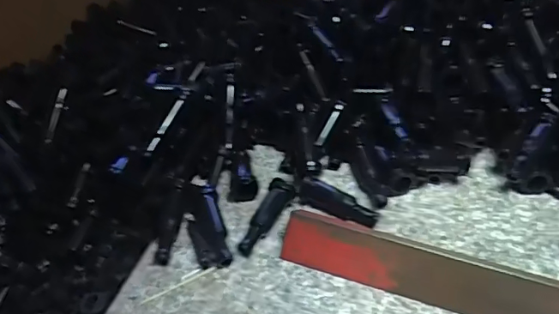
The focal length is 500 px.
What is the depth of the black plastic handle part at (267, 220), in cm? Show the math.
Edges: (288, 182), (237, 250)
Real span ≈ 6.6 cm
Span in the image = sqrt((288 - 237)^2 + (250 - 182)^2) = 85 px
Distance = focal length * real span / span in the image = 500 * 6.6 / 85 = 38.8 cm
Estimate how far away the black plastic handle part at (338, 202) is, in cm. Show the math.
Edges: (299, 187), (378, 219)
Real span ≈ 6.7 cm
Span in the image = sqrt((378 - 299)^2 + (219 - 187)^2) = 85 px
Distance = focal length * real span / span in the image = 500 * 6.7 / 85 = 39.4 cm
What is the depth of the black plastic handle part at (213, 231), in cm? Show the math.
Edges: (197, 185), (217, 267)
Real span ≈ 6.5 cm
Span in the image = sqrt((217 - 197)^2 + (267 - 185)^2) = 84 px
Distance = focal length * real span / span in the image = 500 * 6.5 / 84 = 38.7 cm
